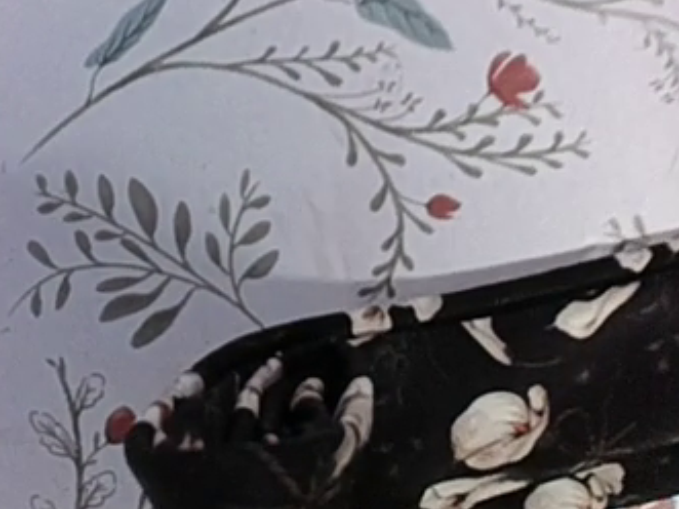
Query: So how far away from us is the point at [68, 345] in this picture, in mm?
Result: 130 mm
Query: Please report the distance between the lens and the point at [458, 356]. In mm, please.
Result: 123 mm
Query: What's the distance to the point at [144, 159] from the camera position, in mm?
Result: 133 mm
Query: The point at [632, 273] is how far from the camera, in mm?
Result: 128 mm
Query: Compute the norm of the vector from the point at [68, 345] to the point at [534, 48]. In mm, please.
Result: 112 mm
